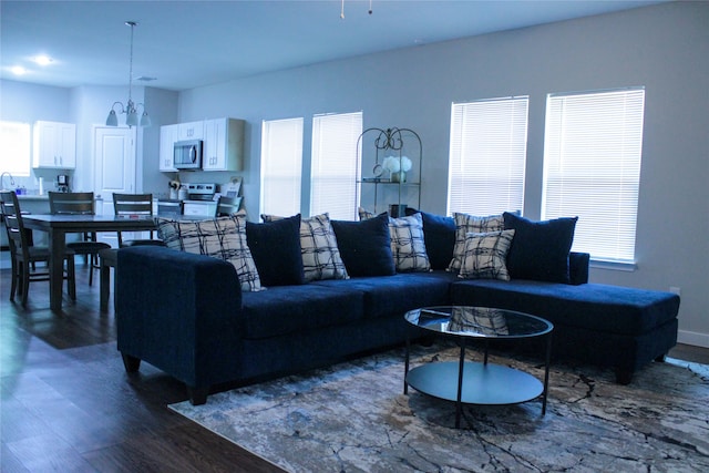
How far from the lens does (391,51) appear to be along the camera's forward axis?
20.5 ft

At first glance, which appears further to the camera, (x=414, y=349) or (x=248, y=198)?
(x=248, y=198)

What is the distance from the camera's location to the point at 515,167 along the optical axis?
5391 mm

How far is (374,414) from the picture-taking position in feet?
9.20

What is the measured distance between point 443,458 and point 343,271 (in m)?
1.95

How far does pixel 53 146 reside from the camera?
358 inches

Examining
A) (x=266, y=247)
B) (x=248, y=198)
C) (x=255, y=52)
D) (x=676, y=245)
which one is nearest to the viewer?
(x=266, y=247)

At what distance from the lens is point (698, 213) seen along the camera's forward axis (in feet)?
14.4

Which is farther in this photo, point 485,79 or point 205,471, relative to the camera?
point 485,79

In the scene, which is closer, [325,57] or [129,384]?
[129,384]

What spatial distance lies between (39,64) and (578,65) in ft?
22.0

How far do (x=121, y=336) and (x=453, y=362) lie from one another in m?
1.92

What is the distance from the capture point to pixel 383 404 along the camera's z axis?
294 cm

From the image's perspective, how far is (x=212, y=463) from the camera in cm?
227

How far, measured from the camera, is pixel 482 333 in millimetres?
2725

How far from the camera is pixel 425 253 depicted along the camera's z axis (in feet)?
15.5

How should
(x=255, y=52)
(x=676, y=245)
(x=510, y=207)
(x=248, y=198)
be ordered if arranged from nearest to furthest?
1. (x=676, y=245)
2. (x=510, y=207)
3. (x=255, y=52)
4. (x=248, y=198)

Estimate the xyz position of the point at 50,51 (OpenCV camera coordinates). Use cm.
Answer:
(-360, -219, 687)

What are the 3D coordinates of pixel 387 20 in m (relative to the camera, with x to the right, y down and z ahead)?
(0.29, -1.91, 5.14)

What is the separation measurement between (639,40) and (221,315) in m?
3.94

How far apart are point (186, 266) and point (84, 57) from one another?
5457 millimetres

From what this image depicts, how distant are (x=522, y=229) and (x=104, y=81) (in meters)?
6.97

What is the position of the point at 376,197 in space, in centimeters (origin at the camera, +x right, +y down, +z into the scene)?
(24, -43, 643)
